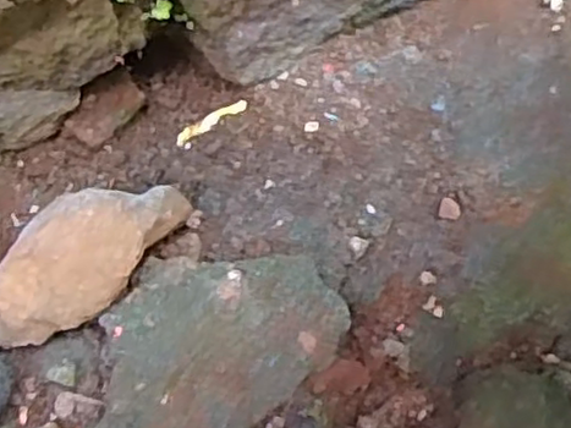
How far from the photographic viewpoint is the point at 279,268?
19.50 inches

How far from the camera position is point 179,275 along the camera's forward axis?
496mm

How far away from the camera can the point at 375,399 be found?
52.9cm

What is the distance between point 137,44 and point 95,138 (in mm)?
81

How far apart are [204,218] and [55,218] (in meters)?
0.105

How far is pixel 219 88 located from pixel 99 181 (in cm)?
10.7

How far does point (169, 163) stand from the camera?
1.814ft

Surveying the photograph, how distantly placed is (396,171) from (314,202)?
64mm

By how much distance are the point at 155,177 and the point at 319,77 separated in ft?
0.441

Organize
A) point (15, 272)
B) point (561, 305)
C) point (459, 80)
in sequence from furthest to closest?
point (459, 80) → point (561, 305) → point (15, 272)

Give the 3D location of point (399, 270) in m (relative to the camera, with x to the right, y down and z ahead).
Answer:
(0.075, 0.037, 0.543)

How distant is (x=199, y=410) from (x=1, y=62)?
0.231 m

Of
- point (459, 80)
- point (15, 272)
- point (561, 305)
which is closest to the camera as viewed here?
point (15, 272)

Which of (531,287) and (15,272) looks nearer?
(15,272)

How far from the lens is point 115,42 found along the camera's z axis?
0.484 meters

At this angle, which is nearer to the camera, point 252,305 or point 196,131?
point 252,305

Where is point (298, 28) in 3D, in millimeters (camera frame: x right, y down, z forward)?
(9, -125, 557)

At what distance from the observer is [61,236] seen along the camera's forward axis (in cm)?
46.2

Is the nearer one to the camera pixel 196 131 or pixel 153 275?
pixel 153 275

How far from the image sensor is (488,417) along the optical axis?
1.629ft

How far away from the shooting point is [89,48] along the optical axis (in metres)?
0.477

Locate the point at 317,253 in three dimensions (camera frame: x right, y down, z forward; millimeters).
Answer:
(20, 26, 529)

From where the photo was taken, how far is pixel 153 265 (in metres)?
0.508
